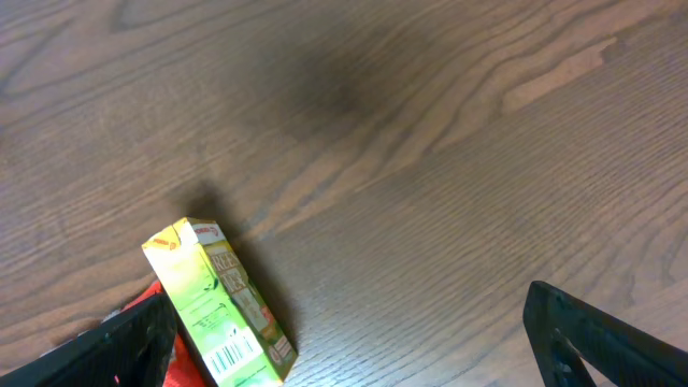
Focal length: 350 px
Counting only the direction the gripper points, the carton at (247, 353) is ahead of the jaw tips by 9.1 cm.
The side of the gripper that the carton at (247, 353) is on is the left.
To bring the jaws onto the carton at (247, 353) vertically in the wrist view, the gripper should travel 12.0 cm down.
